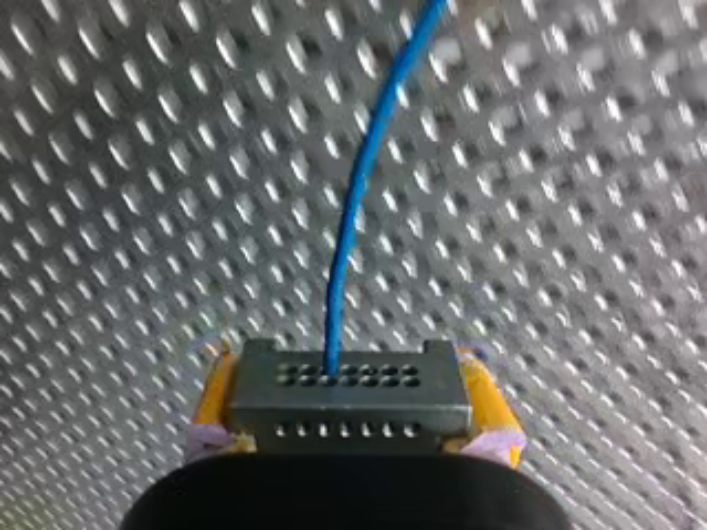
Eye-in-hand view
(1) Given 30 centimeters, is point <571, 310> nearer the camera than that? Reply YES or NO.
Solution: YES
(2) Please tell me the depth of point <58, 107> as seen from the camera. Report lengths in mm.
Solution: ~206 millimeters
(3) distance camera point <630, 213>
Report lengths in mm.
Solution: ~214 millimeters
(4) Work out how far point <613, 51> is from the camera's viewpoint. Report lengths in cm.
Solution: ~17.9 centimeters
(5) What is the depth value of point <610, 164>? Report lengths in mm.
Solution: ~202 millimeters
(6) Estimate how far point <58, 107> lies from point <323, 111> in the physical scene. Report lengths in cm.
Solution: ~8.3 centimeters
